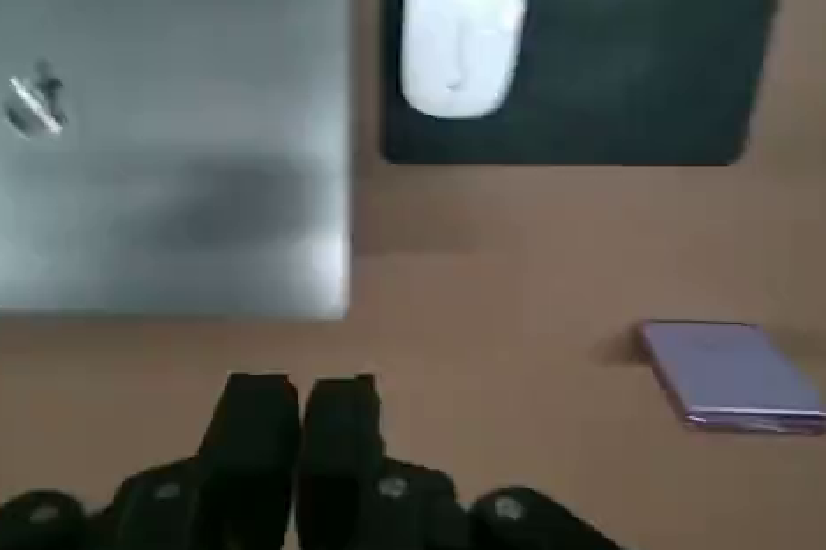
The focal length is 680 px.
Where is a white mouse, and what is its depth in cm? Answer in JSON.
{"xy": [467, 25], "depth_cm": 33.7}
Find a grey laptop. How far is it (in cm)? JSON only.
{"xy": [66, 96], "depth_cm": 32.6}
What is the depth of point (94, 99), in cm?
32.6
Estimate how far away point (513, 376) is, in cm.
45.3
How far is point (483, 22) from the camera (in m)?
0.336
